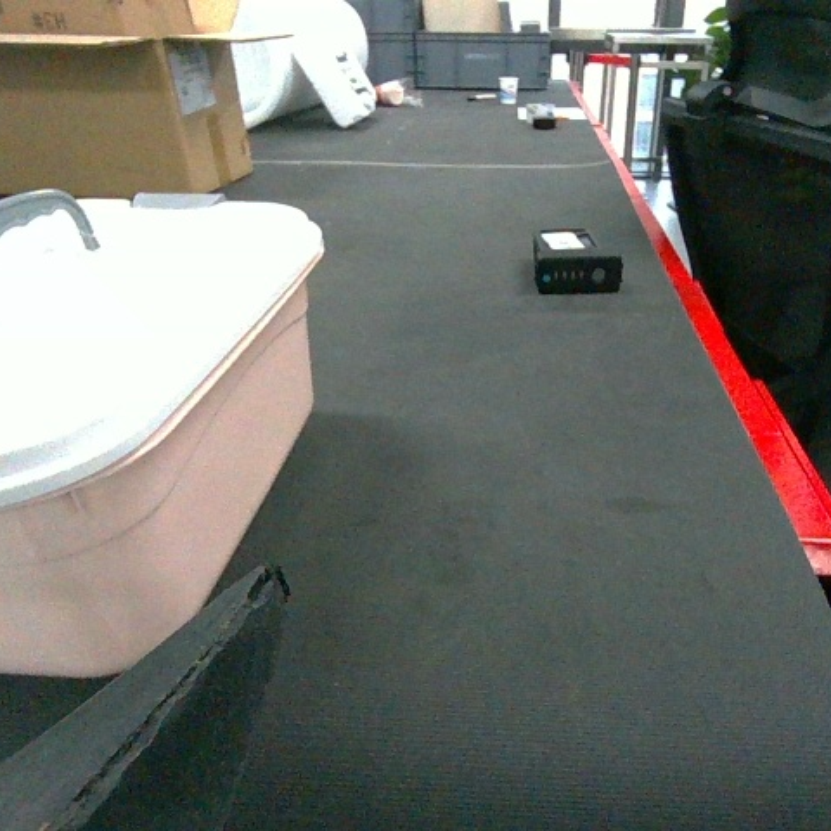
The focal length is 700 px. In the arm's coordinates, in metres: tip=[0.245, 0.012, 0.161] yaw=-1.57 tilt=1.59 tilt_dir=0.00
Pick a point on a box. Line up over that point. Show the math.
Box: pixel (123, 521)
Spot straight below the gripper: below the image
Offset right in the image ≈ -0.166 m
Offset up in the image ≈ 0.152 m
Image right, in the arm's axes = (cos(yaw), sin(yaw)) = (cos(-1.57), sin(-1.57)) = (0.001, -1.000)
Image up, in the arm's axes = (-sin(yaw), cos(yaw)) = (1.000, 0.001)
Move = offset right × image right + offset up × image up = -0.166 × (0.001, -1.000) + 0.152 × (1.000, 0.001) = (0.152, 0.166) m
Goal = tip + move = (0.245, 0.012) + (0.152, 0.166) = (0.397, 0.178) m
Length of the move = √(0.152² + 0.166²) = 0.225 m
Lined up before the move (within 0.02 m)? 0.225 ≥ 0.02, so no
